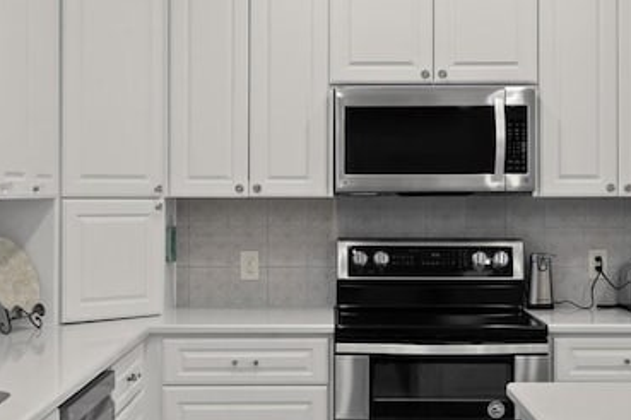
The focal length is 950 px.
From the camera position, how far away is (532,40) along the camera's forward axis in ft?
11.9

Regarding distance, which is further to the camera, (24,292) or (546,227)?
(546,227)

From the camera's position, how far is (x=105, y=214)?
347 centimetres

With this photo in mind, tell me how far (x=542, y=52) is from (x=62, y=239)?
192 cm

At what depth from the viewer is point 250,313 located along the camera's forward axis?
3.76 m

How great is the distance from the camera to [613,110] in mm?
3636

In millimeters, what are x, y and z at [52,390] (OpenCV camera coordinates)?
(-616, 422, 2264)

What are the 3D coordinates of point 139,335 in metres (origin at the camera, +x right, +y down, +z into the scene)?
(-0.59, 0.42, 3.23)

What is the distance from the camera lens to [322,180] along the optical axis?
12.0 feet

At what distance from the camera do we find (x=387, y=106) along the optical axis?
3.59 m

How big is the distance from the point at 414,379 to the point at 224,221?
1.10 meters

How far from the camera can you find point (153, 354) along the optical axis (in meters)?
3.40

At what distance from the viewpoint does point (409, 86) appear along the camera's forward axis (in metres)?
3.62

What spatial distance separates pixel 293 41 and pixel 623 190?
4.57 ft

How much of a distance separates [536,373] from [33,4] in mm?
2119

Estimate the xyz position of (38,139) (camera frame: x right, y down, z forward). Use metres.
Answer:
(-0.91, -0.23, 3.14)

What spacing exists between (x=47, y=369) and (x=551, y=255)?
7.22ft

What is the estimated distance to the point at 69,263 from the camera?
3.41m

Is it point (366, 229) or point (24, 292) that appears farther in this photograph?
point (366, 229)

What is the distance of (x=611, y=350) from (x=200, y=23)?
1947mm
